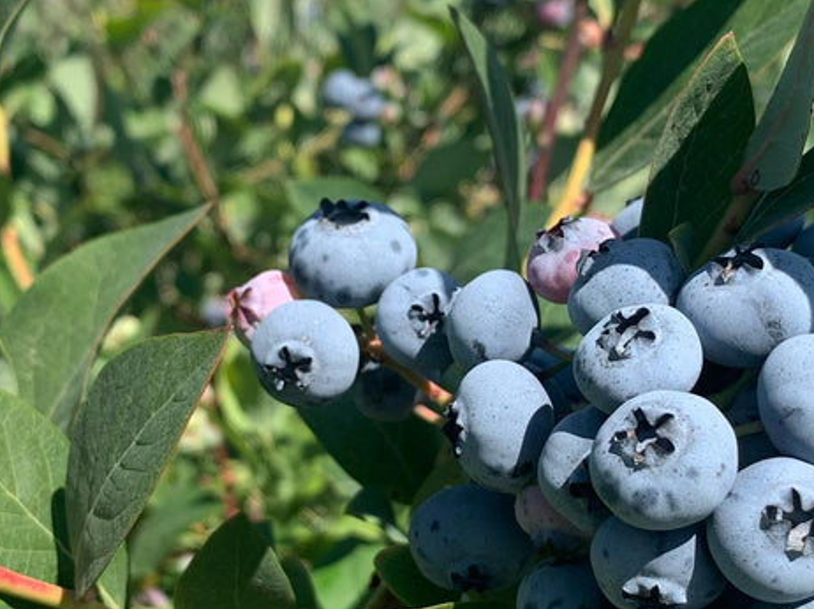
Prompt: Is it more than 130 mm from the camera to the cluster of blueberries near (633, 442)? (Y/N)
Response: Y

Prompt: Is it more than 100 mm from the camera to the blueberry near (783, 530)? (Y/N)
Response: Y

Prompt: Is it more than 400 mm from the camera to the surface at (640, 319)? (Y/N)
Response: N

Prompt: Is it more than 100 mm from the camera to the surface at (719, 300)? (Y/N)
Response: Y

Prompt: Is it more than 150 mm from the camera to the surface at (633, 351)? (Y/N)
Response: Y

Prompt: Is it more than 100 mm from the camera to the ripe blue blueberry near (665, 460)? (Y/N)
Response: Y

